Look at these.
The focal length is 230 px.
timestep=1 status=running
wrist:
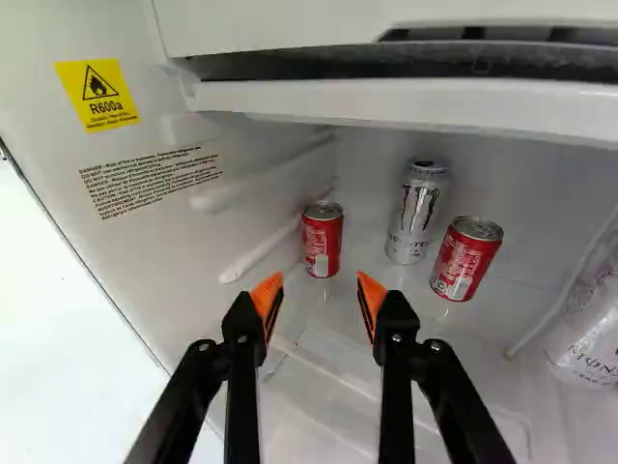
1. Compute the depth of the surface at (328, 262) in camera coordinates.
Around 32.8 cm.
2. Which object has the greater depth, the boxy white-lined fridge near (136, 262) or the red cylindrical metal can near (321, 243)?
Farther: the red cylindrical metal can
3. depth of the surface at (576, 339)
I'd say 20.6 cm.
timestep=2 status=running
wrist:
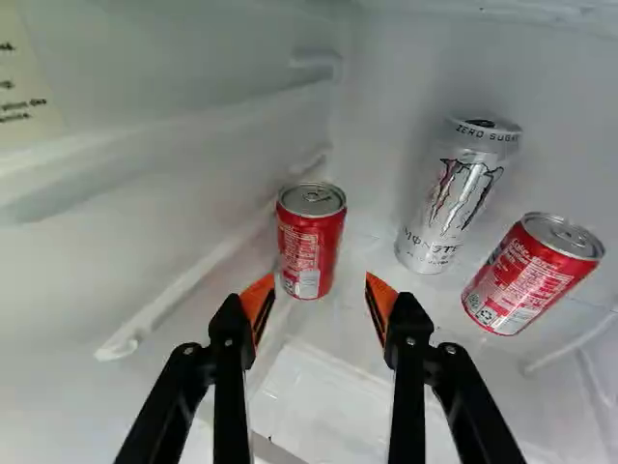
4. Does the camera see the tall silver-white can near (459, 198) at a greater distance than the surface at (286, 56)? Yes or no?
yes
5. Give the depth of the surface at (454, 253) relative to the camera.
Looks like 24.0 cm.
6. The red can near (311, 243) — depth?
I'd say 17.7 cm.
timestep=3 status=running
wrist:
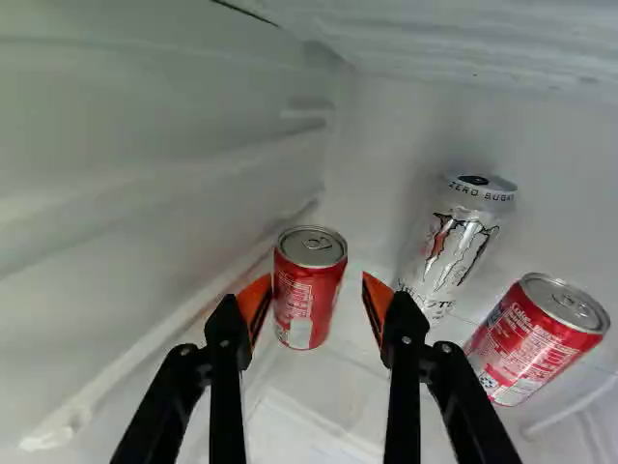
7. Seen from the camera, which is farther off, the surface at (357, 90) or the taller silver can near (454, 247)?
The surface at (357, 90) is the farther one.
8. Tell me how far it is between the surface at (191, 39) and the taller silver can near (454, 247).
20.3 cm
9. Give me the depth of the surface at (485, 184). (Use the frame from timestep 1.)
Close to 31.8 cm.
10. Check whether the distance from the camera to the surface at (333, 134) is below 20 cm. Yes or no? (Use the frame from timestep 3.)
no
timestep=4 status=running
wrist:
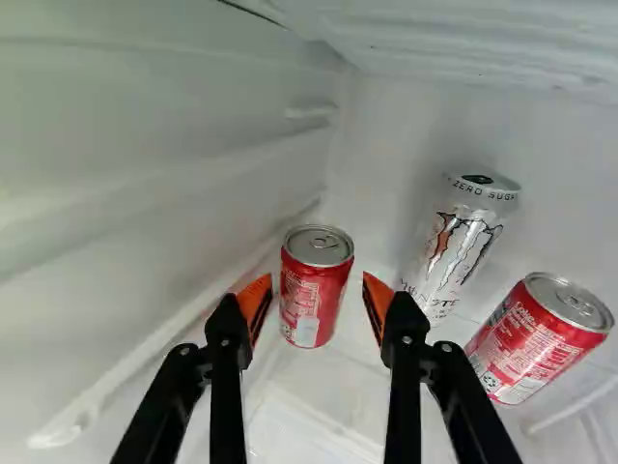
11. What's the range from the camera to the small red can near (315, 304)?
I'd estimate 13.6 cm.
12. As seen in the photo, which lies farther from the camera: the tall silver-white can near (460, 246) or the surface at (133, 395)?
The tall silver-white can near (460, 246) is further.
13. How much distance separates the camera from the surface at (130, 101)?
I'd say 8.0 cm.
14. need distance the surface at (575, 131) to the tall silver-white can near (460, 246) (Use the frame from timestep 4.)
My estimate is 12.9 cm.
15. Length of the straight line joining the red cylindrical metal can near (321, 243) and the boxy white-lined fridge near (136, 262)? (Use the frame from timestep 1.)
Best guess: 19.6 cm.
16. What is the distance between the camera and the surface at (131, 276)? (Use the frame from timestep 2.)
10.8 cm, roughly.
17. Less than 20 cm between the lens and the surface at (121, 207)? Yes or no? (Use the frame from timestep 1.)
yes
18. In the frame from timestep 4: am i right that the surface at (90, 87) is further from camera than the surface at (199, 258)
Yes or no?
no
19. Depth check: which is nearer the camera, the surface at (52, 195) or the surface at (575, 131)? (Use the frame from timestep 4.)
That's the surface at (52, 195).
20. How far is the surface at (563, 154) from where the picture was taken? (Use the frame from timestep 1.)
Somewhere near 26.5 cm.
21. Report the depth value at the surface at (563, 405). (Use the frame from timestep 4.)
I'd say 27.7 cm.
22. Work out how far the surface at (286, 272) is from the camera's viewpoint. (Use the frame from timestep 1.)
Around 34.3 cm.
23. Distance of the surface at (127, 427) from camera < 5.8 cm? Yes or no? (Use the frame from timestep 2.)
no
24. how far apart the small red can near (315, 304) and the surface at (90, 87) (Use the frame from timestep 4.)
My estimate is 12.8 cm.
